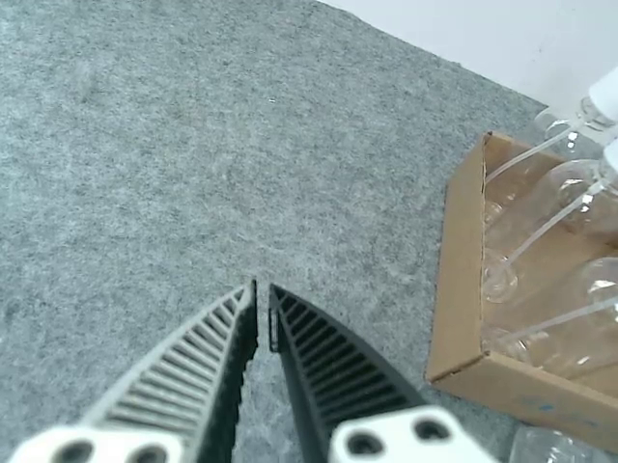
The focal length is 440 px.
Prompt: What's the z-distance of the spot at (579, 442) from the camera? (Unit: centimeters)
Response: 20.2 cm

